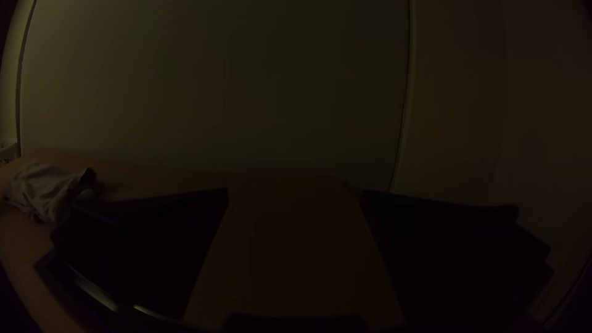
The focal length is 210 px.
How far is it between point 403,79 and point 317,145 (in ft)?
1.268

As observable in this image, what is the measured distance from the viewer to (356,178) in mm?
685

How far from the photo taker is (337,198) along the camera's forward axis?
0.456 m

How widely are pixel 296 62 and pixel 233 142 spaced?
28.5 centimetres

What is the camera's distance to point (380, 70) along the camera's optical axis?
623 mm

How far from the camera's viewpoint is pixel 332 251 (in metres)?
0.275

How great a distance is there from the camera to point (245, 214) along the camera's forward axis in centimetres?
35.5

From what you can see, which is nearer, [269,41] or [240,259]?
[240,259]

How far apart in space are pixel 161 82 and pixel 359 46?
0.602 metres

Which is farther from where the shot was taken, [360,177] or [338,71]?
[360,177]

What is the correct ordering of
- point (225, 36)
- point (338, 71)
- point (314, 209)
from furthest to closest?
point (338, 71) > point (225, 36) > point (314, 209)

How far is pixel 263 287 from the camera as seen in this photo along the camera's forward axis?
19.9 centimetres

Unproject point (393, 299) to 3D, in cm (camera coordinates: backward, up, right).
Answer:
(-17.6, -18.6, 11.5)

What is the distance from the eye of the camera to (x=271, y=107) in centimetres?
58.0

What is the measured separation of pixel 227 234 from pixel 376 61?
631 mm

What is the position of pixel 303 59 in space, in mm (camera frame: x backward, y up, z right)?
(-570, 230, 25)

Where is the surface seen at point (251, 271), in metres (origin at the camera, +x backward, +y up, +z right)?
(-0.222, -0.162, -0.054)

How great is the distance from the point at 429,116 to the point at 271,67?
1.875 ft

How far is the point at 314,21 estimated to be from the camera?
55.0 cm

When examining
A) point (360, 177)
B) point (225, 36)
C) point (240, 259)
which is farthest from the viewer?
point (360, 177)

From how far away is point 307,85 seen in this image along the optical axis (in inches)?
23.13

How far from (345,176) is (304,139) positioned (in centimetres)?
19.0
